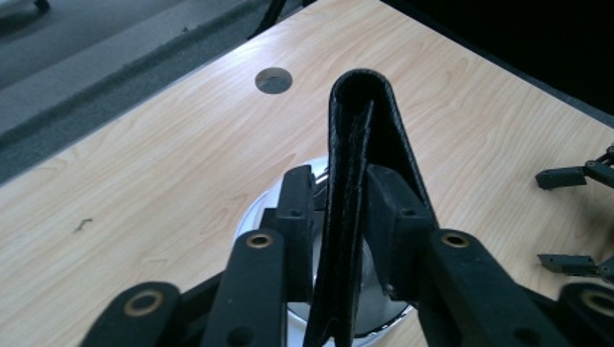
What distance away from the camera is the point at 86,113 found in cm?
111.7

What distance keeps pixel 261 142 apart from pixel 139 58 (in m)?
1.166

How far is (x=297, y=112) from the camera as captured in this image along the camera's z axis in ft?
1.278

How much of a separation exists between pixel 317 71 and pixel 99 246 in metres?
0.324

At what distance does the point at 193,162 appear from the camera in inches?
13.76

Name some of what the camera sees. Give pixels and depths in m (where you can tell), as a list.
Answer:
- white dish (251, 219): 0.306 m
- wallet (362, 166)
- table (272, 80): 0.415 m

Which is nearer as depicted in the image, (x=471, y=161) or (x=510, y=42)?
(x=471, y=161)

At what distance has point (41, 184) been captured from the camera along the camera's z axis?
331 millimetres

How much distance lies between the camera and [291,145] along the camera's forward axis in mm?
364

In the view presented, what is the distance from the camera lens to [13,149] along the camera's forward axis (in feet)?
3.403

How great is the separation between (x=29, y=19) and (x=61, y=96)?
1.705ft

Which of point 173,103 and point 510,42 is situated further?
point 510,42

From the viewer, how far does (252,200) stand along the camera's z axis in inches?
12.93

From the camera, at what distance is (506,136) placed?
15.01 inches

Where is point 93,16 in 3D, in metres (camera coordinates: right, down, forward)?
(-0.943, -0.694, 1.373)

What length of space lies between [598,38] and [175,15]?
4.927 ft

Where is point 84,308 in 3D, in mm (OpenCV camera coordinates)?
(-195, 119, 274)
